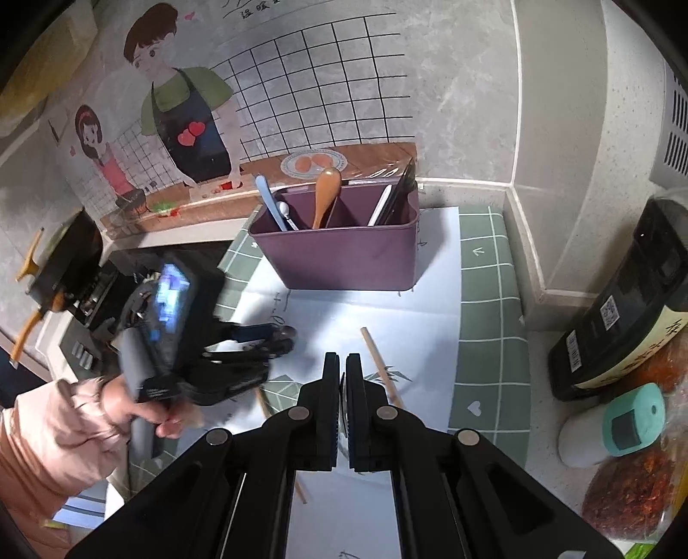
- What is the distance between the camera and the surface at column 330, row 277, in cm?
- about 32.2cm
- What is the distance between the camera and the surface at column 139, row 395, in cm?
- about 13.2cm
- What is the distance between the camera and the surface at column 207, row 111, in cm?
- about 32.7cm
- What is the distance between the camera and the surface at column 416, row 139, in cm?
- about 31.3cm
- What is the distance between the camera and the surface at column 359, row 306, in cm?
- about 31.9cm
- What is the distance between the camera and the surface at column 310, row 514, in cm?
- about 18.6cm
